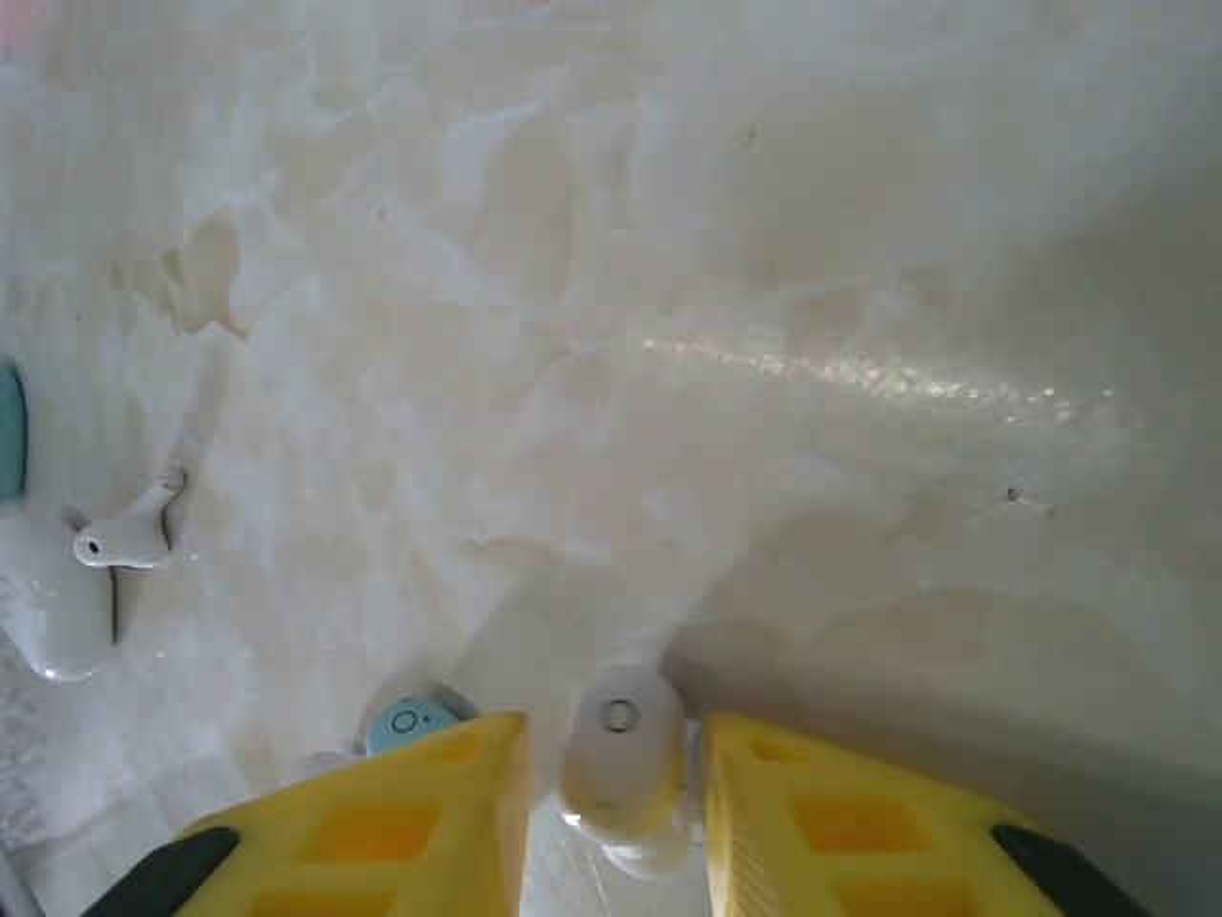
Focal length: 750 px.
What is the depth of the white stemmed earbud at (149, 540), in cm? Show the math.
Physical size ~ 1.6 cm
Endpoints: (126, 508), (162, 559)
Size in pixels = sqrt((162 - 126)**2 + (559 - 508)**2) = 62 px
Distance = focal length * physical size / size in pixels = 750 * 1.6 / 62 = 19.4 cm
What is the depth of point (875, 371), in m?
0.080
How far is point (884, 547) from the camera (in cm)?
8.1
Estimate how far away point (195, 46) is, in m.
0.167
